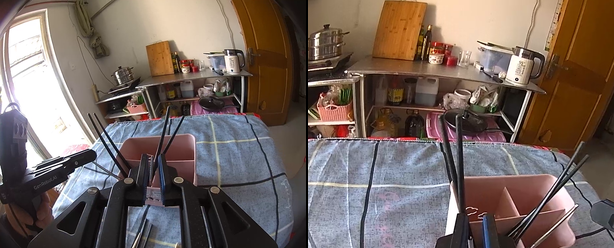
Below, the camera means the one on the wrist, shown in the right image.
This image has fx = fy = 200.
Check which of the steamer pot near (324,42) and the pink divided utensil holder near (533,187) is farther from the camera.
the steamer pot
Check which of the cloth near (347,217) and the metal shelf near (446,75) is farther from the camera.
the metal shelf
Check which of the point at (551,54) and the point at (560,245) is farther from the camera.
the point at (551,54)
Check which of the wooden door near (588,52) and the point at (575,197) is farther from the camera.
the wooden door near (588,52)
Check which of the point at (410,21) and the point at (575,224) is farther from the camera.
the point at (410,21)
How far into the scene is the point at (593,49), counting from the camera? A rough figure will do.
1237 mm
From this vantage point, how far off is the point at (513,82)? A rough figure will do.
1202 mm
